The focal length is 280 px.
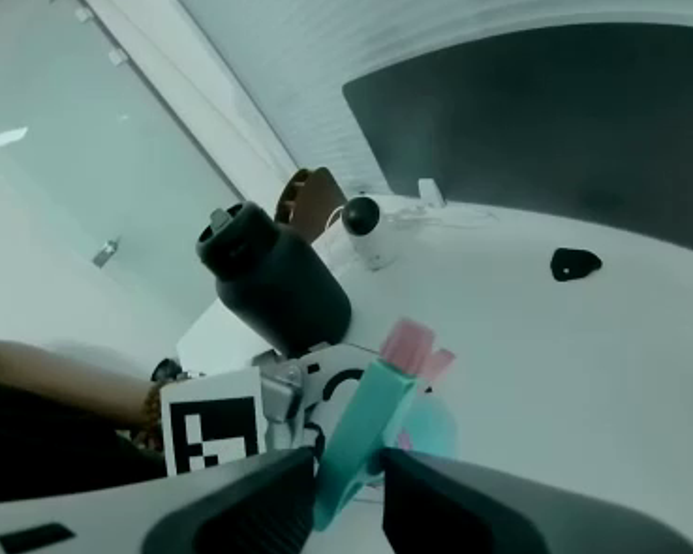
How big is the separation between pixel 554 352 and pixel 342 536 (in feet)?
0.934

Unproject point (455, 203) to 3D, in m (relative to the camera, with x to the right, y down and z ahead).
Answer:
(0.191, -0.132, 0.483)

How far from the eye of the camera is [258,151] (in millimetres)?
1738

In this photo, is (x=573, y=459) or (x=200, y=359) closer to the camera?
(x=573, y=459)

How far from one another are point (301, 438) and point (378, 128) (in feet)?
1.572

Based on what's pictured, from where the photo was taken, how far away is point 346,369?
20.9cm

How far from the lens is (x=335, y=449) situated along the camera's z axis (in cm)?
9.8

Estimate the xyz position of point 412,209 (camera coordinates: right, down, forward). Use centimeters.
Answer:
(11.7, -12.3, 50.2)

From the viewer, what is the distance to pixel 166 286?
1.442 meters

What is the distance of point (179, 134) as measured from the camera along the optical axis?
130.3 cm

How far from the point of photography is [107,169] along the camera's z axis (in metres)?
1.144

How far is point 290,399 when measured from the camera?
169 mm

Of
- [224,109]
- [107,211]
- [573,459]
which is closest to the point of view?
[573,459]

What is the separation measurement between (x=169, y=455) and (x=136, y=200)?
1582 millimetres

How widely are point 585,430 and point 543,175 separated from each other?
309 millimetres

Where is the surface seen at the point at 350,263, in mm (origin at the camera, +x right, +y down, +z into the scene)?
(7, -24, 515)

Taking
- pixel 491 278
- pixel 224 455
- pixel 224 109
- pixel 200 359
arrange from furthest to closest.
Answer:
1. pixel 224 109
2. pixel 200 359
3. pixel 491 278
4. pixel 224 455

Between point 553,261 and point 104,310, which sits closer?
point 553,261

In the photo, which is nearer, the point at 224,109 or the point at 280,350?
the point at 280,350

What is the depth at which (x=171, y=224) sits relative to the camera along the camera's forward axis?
139.4 cm

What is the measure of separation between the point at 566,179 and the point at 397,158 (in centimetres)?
27.9

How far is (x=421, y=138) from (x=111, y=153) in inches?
59.60

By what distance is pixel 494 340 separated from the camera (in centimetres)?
28.9
